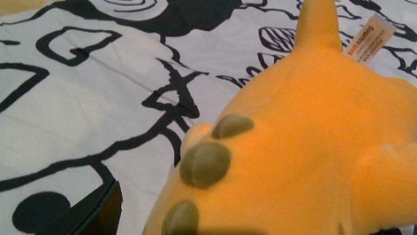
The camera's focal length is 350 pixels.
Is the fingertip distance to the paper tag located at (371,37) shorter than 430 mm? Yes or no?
yes
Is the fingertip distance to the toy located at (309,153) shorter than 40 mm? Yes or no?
no
